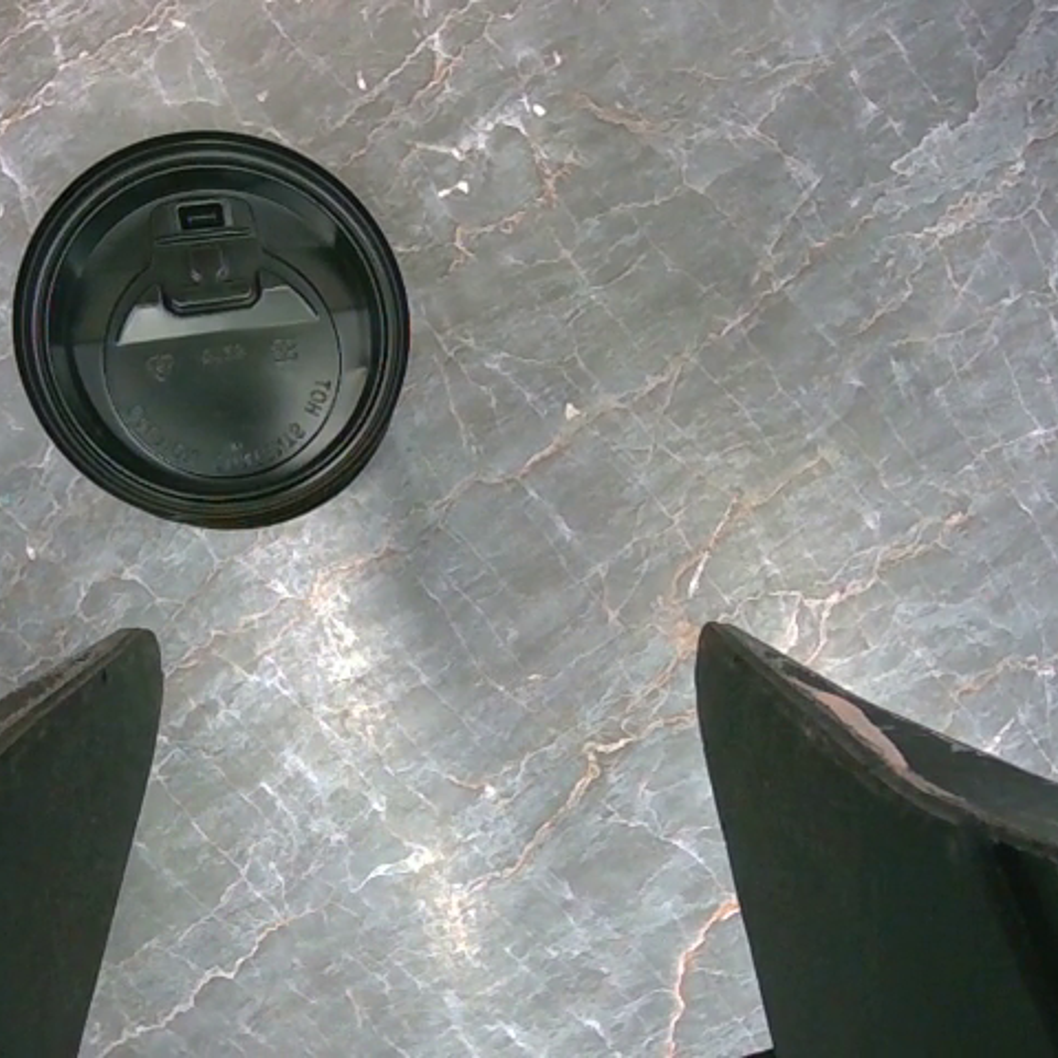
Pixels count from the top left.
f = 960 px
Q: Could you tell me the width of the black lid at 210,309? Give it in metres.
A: 0.093
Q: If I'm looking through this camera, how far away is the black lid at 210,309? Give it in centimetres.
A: 23.7
